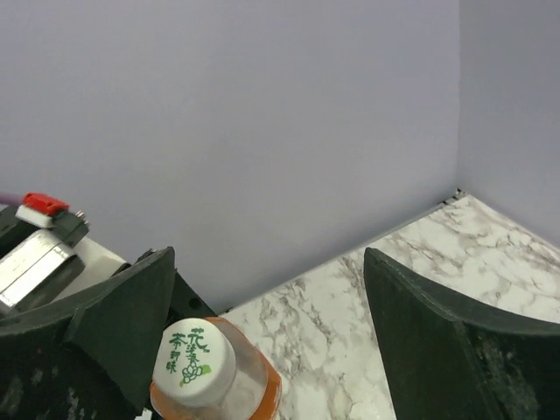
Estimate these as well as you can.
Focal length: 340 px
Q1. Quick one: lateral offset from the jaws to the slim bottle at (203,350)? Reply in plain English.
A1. Seen from the wrist camera, the slim bottle at (203,350) is offset from the fingertips by 28 mm to the left.

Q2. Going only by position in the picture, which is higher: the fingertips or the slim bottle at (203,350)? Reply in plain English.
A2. In the picture, the fingertips appear higher than the slim bottle at (203,350).

